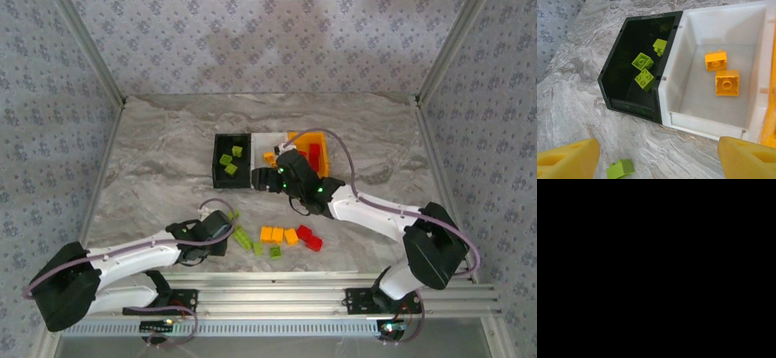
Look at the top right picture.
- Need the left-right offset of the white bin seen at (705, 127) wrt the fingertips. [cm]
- 6.2cm to the right or so.
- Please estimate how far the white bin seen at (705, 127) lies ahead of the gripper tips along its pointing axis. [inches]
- Roughly 3.2in.
